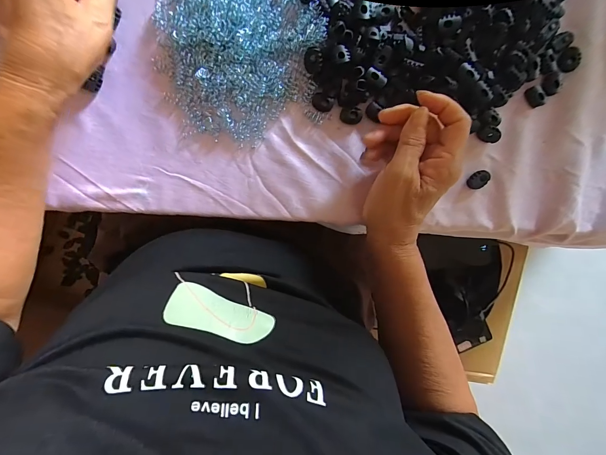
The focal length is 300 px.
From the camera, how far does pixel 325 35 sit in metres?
0.287

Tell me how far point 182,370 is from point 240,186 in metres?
0.190

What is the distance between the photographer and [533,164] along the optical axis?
0.319m

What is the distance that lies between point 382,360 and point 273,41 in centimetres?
31.8

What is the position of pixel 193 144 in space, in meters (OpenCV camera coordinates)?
(-0.113, -0.086, 0.308)

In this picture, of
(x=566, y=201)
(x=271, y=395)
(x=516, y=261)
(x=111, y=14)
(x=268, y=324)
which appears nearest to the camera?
(x=271, y=395)

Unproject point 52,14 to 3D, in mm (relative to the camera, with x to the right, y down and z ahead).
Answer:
(-181, -153, 216)

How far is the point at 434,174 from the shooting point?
0.249m

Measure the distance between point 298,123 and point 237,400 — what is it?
0.823ft

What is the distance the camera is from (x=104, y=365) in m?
0.173

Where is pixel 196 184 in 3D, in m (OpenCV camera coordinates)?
(-0.112, -0.045, 0.313)

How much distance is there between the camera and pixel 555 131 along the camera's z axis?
31.9 cm

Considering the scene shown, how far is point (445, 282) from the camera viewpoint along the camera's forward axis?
1.880ft

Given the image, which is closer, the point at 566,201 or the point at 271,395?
the point at 271,395

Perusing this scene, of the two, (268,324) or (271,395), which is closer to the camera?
(271,395)

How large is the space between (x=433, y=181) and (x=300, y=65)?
0.173 meters

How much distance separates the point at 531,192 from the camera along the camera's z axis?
1.060 feet

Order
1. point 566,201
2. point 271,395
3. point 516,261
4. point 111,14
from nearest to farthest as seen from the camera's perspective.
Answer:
1. point 271,395
2. point 111,14
3. point 566,201
4. point 516,261

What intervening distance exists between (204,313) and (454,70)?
0.312 m

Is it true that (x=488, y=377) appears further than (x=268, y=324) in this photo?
Yes

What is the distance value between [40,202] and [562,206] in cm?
51.2

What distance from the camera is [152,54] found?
0.967 feet

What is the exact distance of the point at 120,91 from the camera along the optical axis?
0.299 meters
